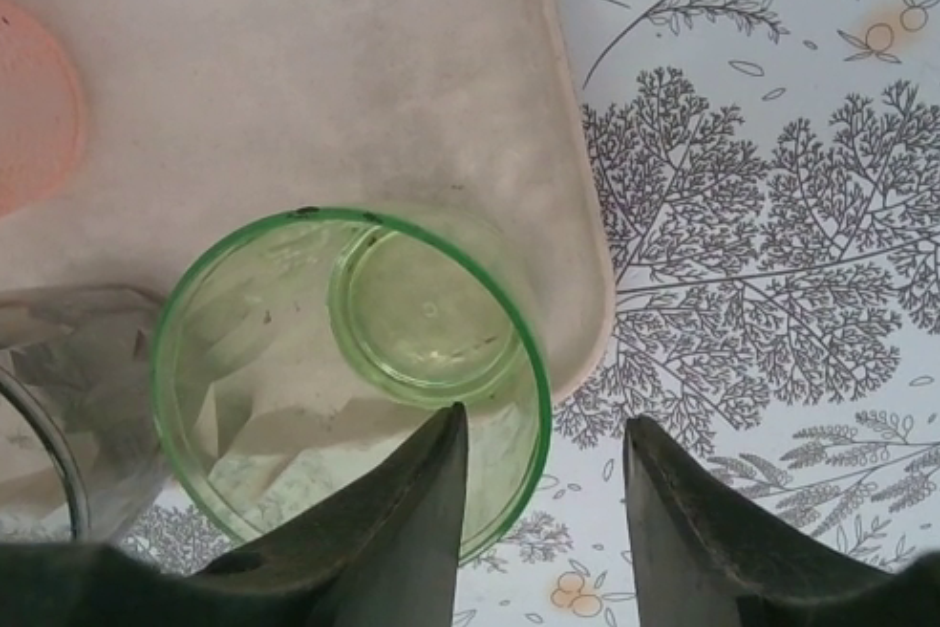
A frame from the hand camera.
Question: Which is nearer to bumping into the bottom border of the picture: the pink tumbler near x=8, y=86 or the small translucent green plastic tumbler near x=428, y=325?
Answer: the small translucent green plastic tumbler

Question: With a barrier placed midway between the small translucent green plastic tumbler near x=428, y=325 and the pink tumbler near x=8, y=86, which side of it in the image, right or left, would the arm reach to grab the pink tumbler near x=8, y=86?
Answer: left

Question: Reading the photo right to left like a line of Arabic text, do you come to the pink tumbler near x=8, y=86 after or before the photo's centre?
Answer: after

